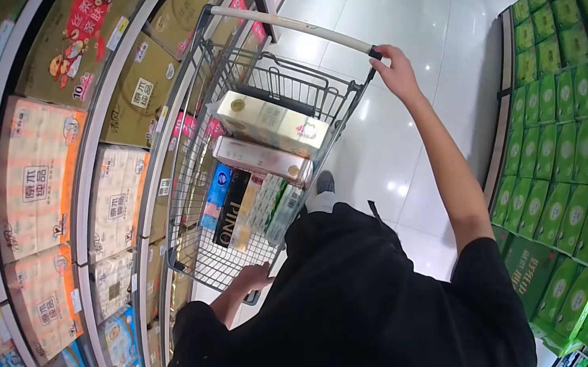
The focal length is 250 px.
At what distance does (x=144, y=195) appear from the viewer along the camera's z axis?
0.841 m

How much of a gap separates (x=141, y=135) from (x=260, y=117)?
0.437 metres

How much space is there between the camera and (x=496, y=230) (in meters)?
1.043

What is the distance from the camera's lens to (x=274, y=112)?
2.415ft

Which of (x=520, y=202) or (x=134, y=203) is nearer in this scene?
(x=134, y=203)

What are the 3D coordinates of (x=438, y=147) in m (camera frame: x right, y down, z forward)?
(0.249, -0.065, 0.376)

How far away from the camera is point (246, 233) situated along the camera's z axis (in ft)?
3.115

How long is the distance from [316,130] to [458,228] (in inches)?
19.50

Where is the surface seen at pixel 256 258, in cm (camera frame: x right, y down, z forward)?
(-16.4, 31.2, 100.3)

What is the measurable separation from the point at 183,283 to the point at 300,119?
116.9 centimetres

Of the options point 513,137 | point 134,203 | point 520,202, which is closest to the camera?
point 134,203

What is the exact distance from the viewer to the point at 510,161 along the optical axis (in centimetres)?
104.7

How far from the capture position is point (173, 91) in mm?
813

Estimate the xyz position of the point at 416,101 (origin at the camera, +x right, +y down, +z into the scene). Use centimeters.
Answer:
(21.6, -15.1, 38.9)

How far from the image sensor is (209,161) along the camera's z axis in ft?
4.023

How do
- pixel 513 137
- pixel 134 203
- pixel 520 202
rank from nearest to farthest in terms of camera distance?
pixel 134 203, pixel 520 202, pixel 513 137

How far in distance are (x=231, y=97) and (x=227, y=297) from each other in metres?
0.586

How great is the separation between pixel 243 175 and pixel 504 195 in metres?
1.416

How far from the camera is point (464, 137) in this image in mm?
1326

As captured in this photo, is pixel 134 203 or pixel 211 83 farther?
pixel 211 83

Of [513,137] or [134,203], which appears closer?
[134,203]

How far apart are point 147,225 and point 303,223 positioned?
26.22 inches

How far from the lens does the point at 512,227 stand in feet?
3.056
